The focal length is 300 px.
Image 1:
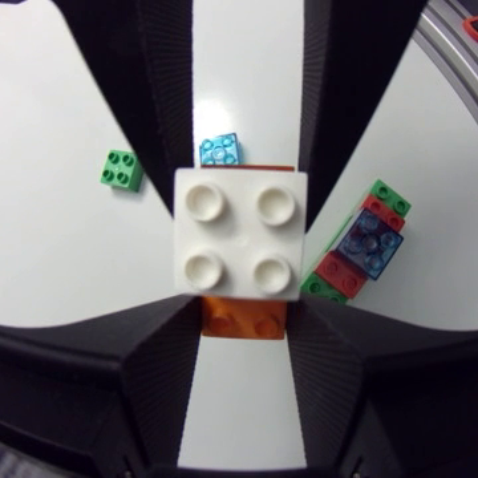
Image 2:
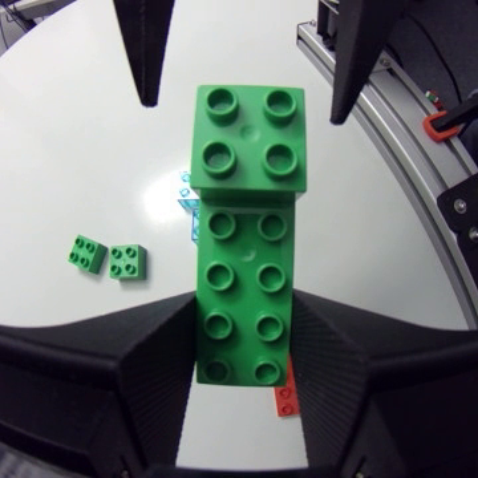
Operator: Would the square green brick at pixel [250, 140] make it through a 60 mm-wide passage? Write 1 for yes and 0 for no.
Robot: 1
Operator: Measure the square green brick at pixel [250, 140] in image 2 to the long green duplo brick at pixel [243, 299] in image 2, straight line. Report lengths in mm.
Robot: 48
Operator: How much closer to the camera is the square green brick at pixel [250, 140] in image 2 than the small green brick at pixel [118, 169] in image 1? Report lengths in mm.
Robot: 157
